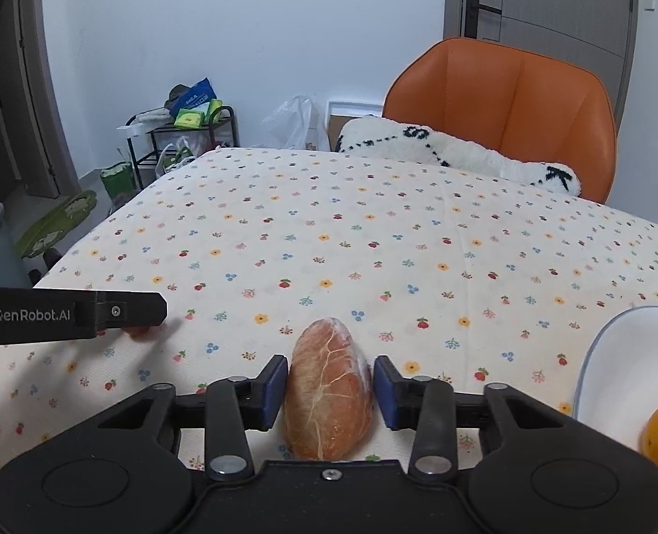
camera proximity the spot at pixel (126,158) vs the spot at pixel (230,292) = The spot at pixel (230,292)
measured depth of the spot at pixel (185,191) = 0.33 m
the spot at pixel (109,51) depth = 1.53 m
the spot at pixel (109,51) to the spot at pixel (43,202) straight line = 1.36 m
nearer of the spot at pixel (248,85) and the spot at pixel (43,202) = The spot at pixel (248,85)
